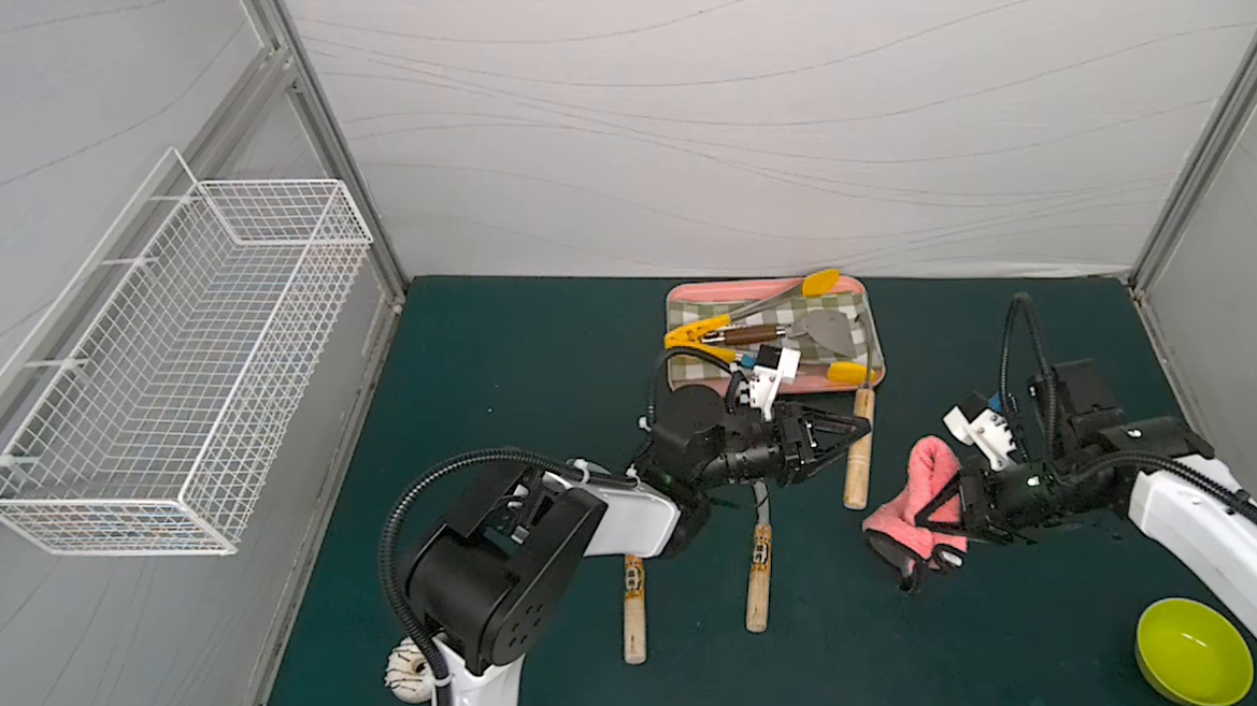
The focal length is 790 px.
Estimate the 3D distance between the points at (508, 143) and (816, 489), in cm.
64.5
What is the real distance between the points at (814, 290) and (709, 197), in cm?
21.8
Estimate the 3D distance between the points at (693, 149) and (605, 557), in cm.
66.2
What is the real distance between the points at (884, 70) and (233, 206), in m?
0.757
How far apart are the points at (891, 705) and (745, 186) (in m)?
0.708
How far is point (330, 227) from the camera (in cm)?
74.5
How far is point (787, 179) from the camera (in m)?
1.152
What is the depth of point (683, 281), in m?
1.202
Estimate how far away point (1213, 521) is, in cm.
53.2
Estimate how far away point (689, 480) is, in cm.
75.2
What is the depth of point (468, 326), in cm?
118.4
